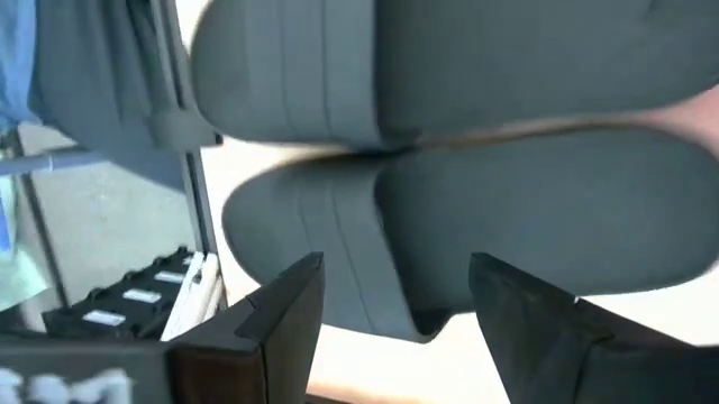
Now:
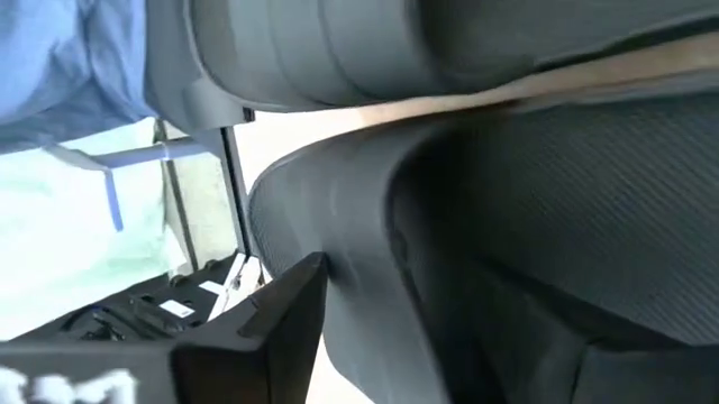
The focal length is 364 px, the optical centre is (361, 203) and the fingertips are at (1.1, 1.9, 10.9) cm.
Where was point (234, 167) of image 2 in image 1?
[197, 184]
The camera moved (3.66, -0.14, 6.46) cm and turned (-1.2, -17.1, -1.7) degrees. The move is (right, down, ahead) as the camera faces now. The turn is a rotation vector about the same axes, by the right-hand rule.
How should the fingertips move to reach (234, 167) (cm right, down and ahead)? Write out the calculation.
In image 1: (197, 184)
Lens distortion: small
Corrected for the turn = (197, 184) rotated by (1.2, 17.1, 1.7) degrees = (316, 175)
Shift in x = 316 - 234 = 82 px
Pixels from centre = 316 - 361 = -45 px
Depth = (focal length * move right - pixels from centre * move ahead) / shift = (364 * 3.66 - (-45) * 6.46) / 82 = (1332.24 - (-290.7)) / 82 = 1622.94 / 82 = 19.8 cm
Right of the camera = (x - centre x) * depth / focal length = (234 - 361) * 19.8 / 364 = -6.9 cm
Down from the camera = (y - centre y) * depth / focal length = (167 - 203) * 19.8 / 364 = -2.0 cm
From the fingertips = (right, down, depth) - fingertips = (-6.9, -2.0, 19.8) - (1.1, 1.9, 10.9) = (-8.0, -3.9, 8.9) cm
Would the fingertips close on that exact spot? no
